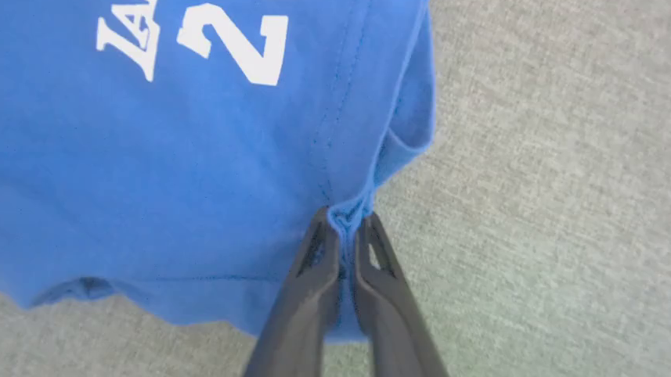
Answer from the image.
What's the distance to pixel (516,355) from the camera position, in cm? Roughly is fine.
11 centimeters
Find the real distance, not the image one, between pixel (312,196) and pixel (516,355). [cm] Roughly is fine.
7 centimeters
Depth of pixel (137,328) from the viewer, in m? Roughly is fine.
0.11 meters
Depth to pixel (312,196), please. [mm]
105 millimeters
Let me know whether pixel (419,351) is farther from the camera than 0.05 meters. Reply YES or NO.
YES
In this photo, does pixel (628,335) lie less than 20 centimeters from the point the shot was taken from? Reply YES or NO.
YES
